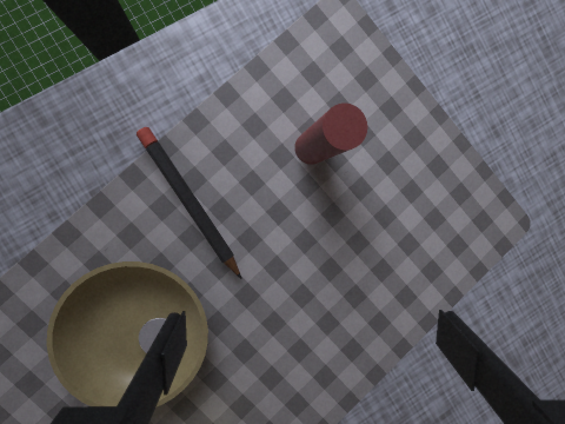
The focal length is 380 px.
<question>the cylinder at (332, 134) or the bowl at (113, 326) nearer to camera
a: the cylinder
b: the bowl</question>
<answer>a: the cylinder</answer>
<question>Estimate how far from the lens the pencil at (187, 198) is.
a: 0.124 meters
b: 0.063 meters
c: 0.245 meters</question>
<answer>c: 0.245 meters</answer>
<question>What's the camera's distance to the spot at (259, 214)?
a: 0.147 meters
b: 0.083 meters
c: 0.260 meters</question>
<answer>c: 0.260 meters</answer>
<question>How far from the camera would you say the spot at (429, 417) is?
a: 0.283 meters
b: 0.517 meters
c: 0.943 meters
d: 0.155 meters</question>
<answer>a: 0.283 meters</answer>
<question>i need the depth for the spot at (564, 83)
a: 0.192 meters
b: 0.127 meters
c: 0.290 meters</question>
<answer>c: 0.290 meters</answer>
